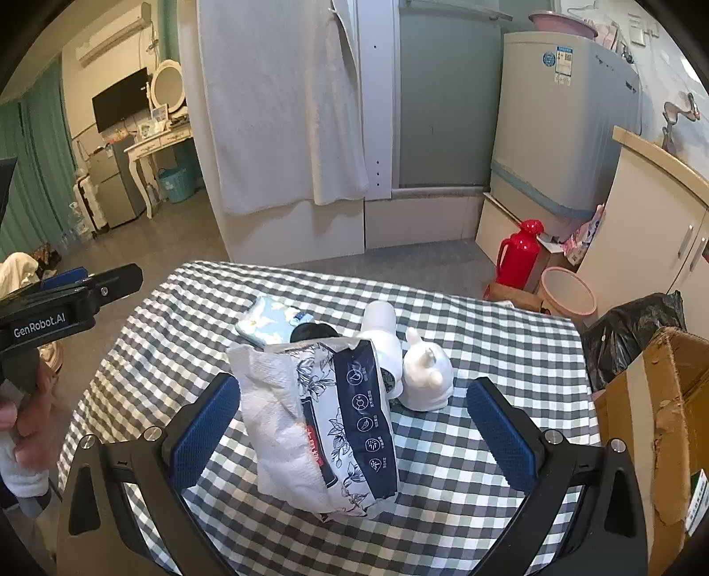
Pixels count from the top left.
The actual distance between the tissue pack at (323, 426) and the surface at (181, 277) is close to 33 cm.
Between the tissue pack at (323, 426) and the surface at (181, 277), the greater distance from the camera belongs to the surface at (181, 277).
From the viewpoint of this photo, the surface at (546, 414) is 19 cm away.
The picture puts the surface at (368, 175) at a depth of 103 cm.
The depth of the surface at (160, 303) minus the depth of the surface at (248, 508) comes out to 15 cm.
